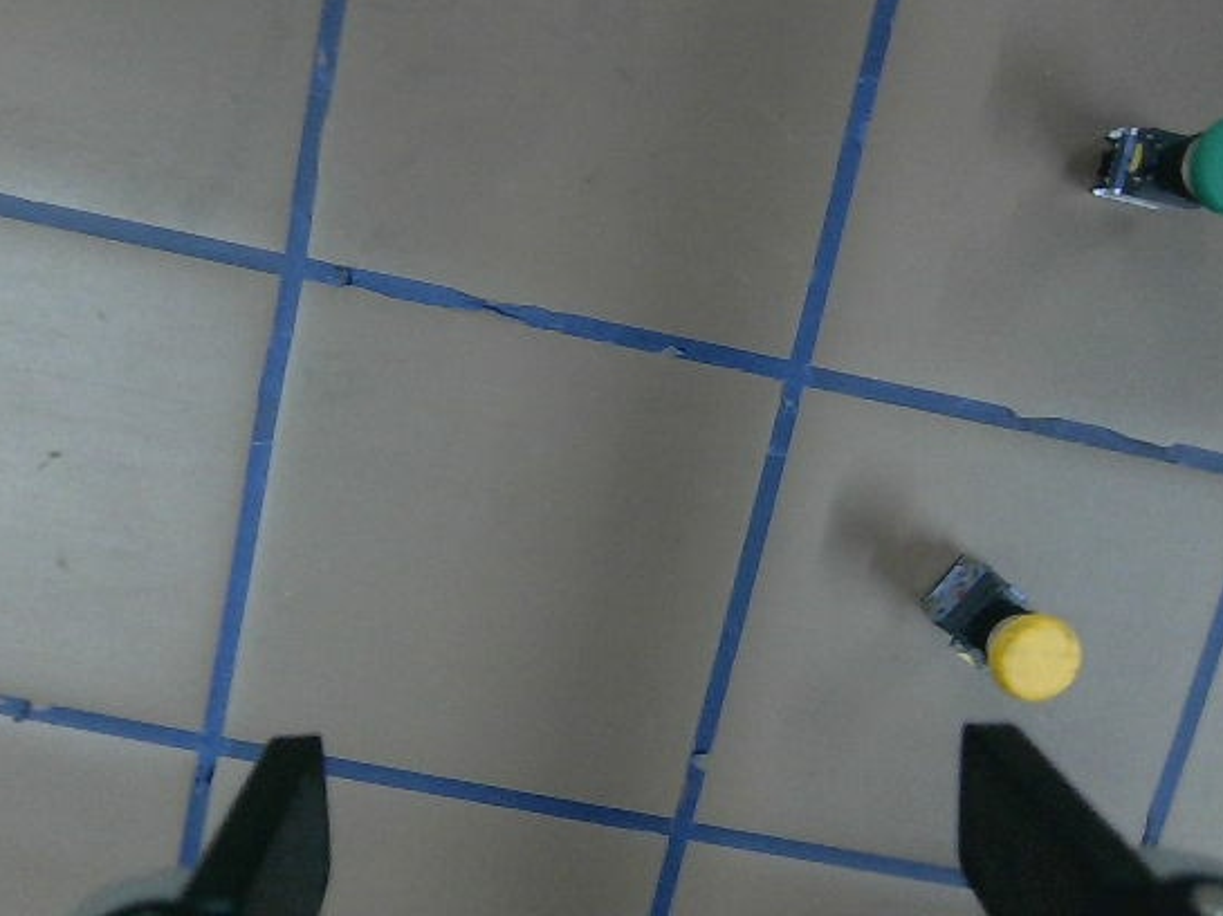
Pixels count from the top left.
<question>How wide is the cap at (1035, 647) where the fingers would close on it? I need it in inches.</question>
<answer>1.5 in</answer>
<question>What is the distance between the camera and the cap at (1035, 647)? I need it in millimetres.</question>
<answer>433 mm</answer>
